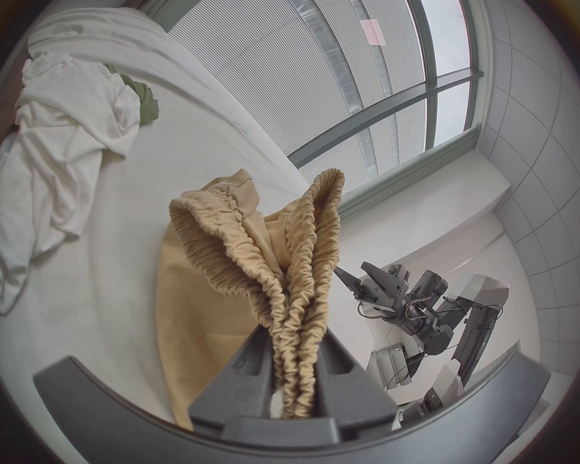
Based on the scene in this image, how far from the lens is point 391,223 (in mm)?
1790

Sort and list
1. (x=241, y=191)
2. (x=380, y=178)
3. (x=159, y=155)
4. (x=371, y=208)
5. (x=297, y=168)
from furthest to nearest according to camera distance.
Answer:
(x=371, y=208), (x=380, y=178), (x=297, y=168), (x=159, y=155), (x=241, y=191)

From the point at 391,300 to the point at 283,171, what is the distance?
2.475ft

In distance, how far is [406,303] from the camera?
24.9 cm

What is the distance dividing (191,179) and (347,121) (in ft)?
4.681

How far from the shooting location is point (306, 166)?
4.607ft

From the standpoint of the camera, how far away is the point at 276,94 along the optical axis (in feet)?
2.947

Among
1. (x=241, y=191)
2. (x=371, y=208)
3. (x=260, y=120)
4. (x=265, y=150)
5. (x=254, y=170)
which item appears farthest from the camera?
(x=371, y=208)

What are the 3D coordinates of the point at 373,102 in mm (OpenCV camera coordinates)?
(730, -1123, 1066)

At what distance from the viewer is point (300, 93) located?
928mm

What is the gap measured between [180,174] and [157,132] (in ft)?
0.304

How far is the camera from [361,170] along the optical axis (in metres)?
1.567

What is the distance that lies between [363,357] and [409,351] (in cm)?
179.2

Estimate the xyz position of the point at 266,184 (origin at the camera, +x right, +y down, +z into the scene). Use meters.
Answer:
(-0.076, -0.155, 0.510)

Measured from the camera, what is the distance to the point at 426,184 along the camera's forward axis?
1.652m

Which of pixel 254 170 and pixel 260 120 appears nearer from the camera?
pixel 254 170

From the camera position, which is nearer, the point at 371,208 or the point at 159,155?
the point at 159,155

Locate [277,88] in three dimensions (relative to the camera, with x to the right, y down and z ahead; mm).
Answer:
(-80, -973, 864)

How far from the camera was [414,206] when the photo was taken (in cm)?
169.0

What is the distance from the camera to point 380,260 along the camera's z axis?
1.768m

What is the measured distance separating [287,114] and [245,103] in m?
0.323

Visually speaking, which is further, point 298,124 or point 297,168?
point 297,168

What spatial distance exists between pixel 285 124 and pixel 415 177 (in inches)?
66.48
